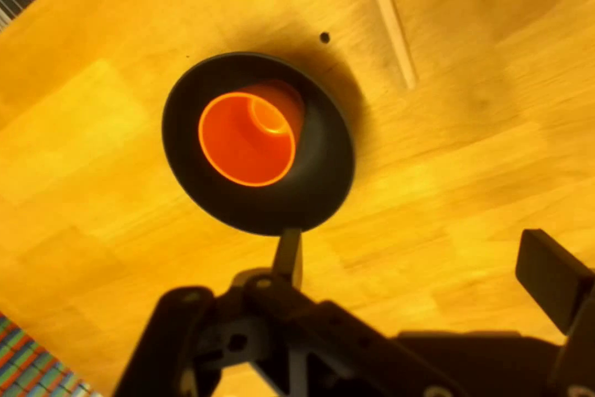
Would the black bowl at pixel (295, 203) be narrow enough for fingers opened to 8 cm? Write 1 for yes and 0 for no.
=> 0
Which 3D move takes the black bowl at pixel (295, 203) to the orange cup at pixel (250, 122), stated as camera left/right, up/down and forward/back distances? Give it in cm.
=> left 3.9, then up 7.7, then back 3.1
